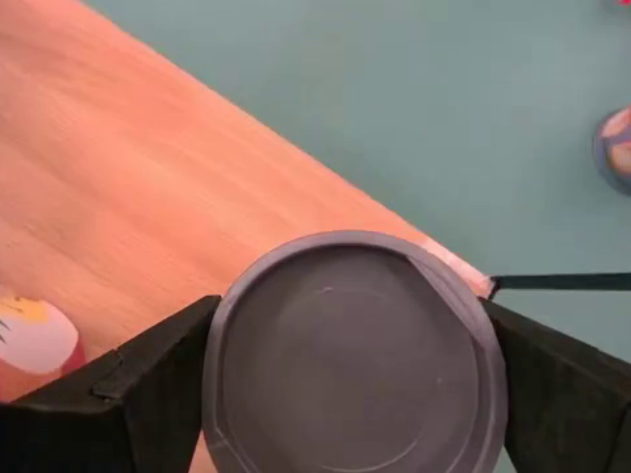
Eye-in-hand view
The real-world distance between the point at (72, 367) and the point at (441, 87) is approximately 0.276 meters.
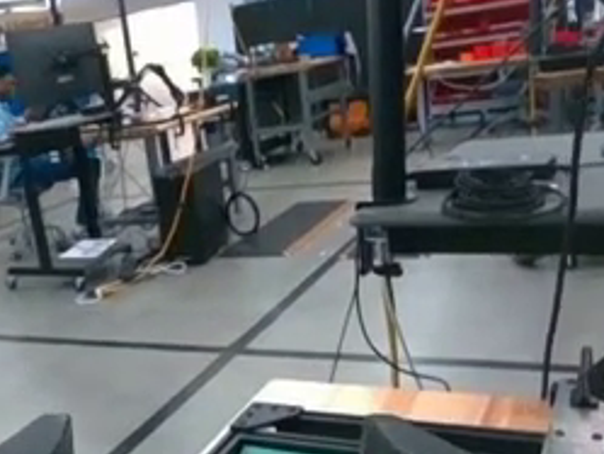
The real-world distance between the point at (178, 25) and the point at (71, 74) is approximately 2.062 meters.
